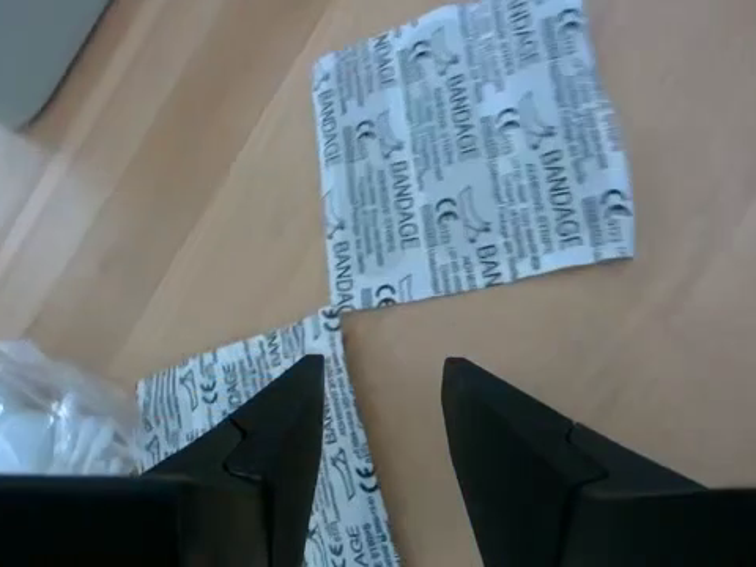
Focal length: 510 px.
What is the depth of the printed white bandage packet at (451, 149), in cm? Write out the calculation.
Real span ≈ 8.5 cm
Endpoints: (322, 173), (617, 119)
Span in the image = √((617 - 322)² + (173 - 119)²) = 300 px
Distance = focal length × real span / span in the image = 510 × 8.5 / 300 = 14.4 cm
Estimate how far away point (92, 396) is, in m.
0.18
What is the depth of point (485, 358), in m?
0.13
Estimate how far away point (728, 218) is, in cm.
11.8
